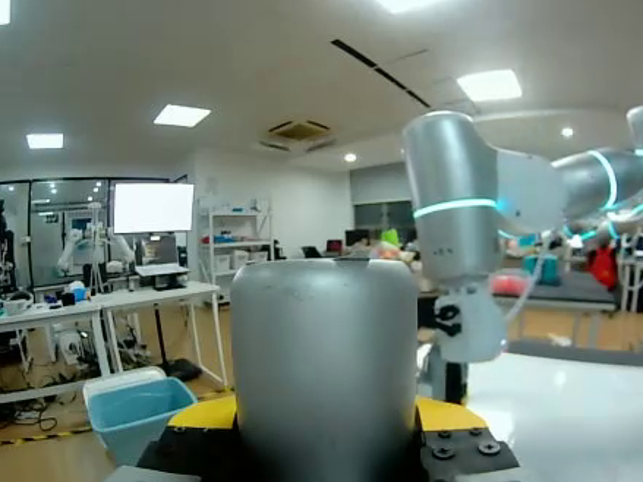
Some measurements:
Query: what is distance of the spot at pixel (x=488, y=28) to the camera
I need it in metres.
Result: ~1.72 metres
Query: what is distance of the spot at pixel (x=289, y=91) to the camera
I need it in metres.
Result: ~3.06 metres
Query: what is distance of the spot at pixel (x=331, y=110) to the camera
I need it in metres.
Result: ~3.63 metres
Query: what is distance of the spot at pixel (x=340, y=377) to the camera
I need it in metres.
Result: ~0.06 metres
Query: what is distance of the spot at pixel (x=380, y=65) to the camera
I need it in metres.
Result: ~2.51 metres
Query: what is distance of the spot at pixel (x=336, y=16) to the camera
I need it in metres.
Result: ~1.83 metres
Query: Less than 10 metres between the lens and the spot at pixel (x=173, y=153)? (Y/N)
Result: Y
